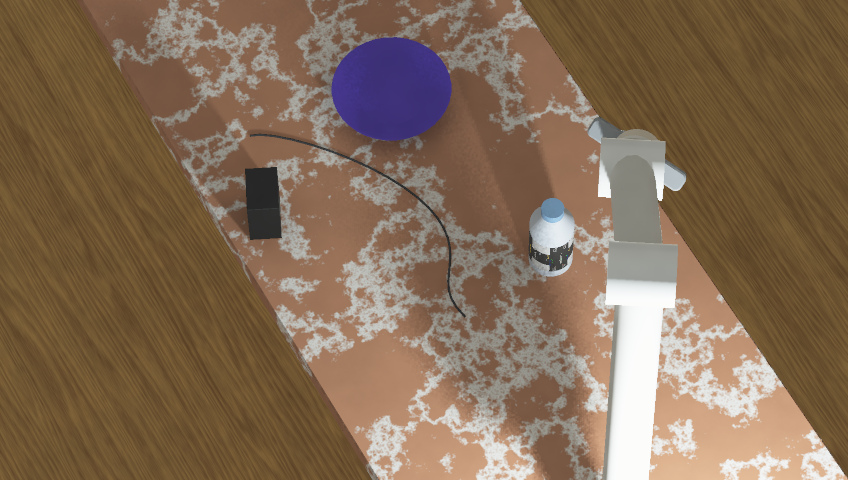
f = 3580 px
Question: Which is nearest the camera out of the bottle located at (551, 238) and pixel (36, 239)?
a: pixel (36, 239)
b: the bottle located at (551, 238)
Answer: b

Question: Which is nearest the camera out of the plate located at (391, 88) and pixel (682, 27)?
a: the plate located at (391, 88)
b: pixel (682, 27)
Answer: a

Question: Let me know the depth of the box located at (263, 203).
a: 6.85 meters
b: 2.23 meters
c: 4.71 meters
d: 3.24 meters
Answer: c

Question: Depth reading at pixel (272, 210)?
a: 9.78 meters
b: 4.71 meters
c: 2.27 meters
d: 20.30 meters
Answer: b

Question: Can you estimate how far the bottle located at (551, 238) is from the plate located at (391, 88)?
a: 0.37 meters
b: 0.20 meters
Answer: a

Question: the depth at pixel (666, 231)?
a: 4.78 meters
b: 1.85 meters
c: 2.97 meters
Answer: a

Question: what is distance of pixel (445, 230) to the camera
a: 2.43 meters
b: 4.78 meters
Answer: b

